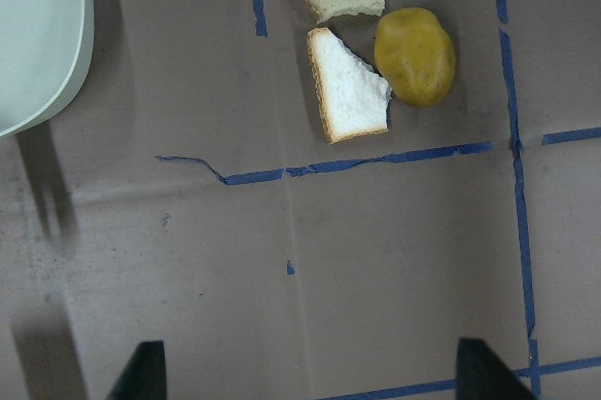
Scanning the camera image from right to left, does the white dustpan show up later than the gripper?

yes

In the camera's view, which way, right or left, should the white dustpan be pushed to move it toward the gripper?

right

